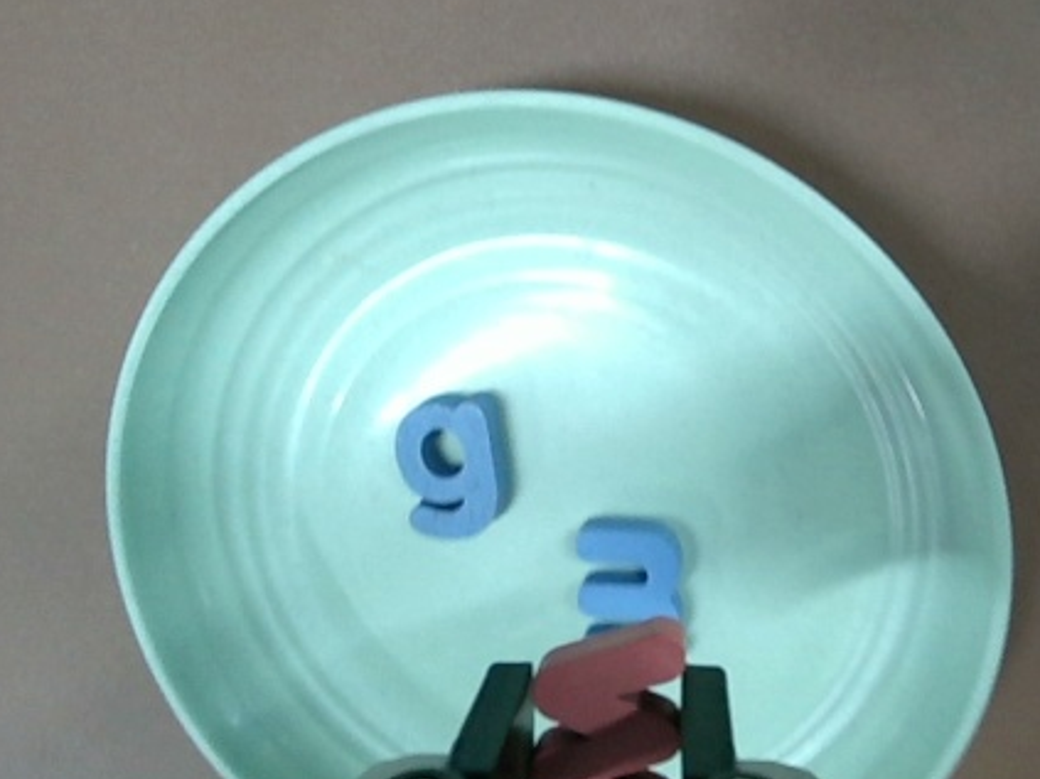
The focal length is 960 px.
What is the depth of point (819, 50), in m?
0.196
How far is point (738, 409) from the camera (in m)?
0.214
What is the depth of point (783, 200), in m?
0.181
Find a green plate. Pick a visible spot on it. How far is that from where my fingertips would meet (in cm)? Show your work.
Where the fingertips would meet: pixel (604, 749), depth ≈ 16.4 cm
Green plate: pixel (709, 360), depth ≈ 21.2 cm
Forward = object depth − fingertip depth = 21.2 − 16.4 = 4.8 cm
Right of the fingertips ≈ 2.0 cm
Down from the fingertips ≈ -6.9 cm
Distance = √(forward² + right² + down²) = √(4.8² + 2.0² + (-6.9)²) = 8.6 cm
